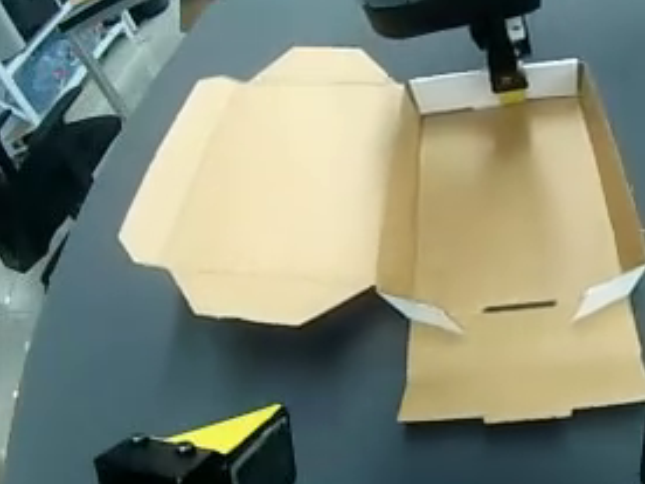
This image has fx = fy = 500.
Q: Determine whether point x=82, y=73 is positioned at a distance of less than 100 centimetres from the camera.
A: Nope
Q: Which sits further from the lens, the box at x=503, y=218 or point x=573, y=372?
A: The box at x=503, y=218
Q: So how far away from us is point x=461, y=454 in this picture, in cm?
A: Roughly 24.8 centimetres
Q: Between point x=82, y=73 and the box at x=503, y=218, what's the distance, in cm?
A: Roughly 315.2 centimetres
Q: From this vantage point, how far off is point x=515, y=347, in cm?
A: Roughly 26.7 centimetres
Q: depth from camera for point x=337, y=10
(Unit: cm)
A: Roughly 61.8 centimetres
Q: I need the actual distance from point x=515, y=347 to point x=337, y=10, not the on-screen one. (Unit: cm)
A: Roughly 52.3 centimetres
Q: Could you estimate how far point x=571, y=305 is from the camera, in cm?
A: Roughly 26.7 centimetres
